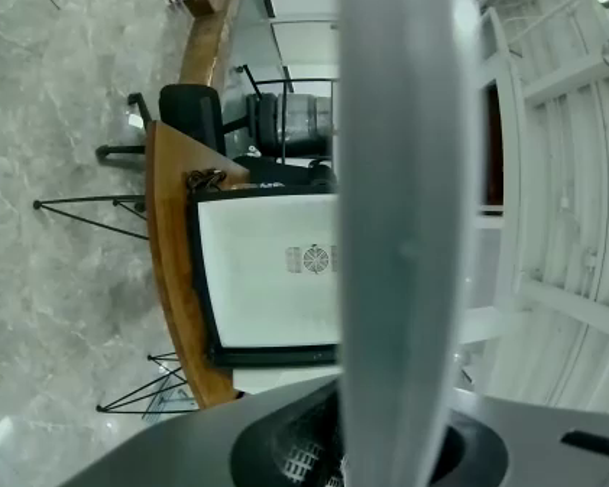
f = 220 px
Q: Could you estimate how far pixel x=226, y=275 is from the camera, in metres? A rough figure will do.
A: 0.65m
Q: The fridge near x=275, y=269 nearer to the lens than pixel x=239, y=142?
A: yes
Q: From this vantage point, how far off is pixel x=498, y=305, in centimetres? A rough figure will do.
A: 143cm
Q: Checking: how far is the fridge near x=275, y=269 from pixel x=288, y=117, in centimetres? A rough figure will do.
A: 220cm
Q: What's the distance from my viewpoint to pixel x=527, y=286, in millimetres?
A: 1196mm
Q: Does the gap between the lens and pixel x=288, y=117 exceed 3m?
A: no
